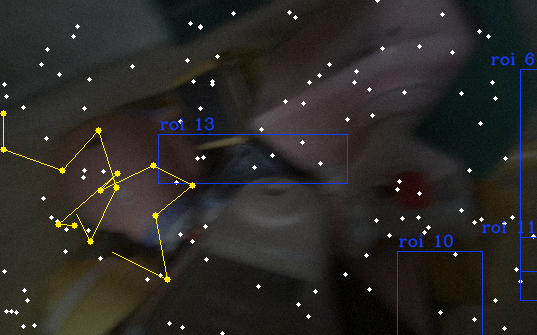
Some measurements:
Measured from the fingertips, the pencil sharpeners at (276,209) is 0.036m away.
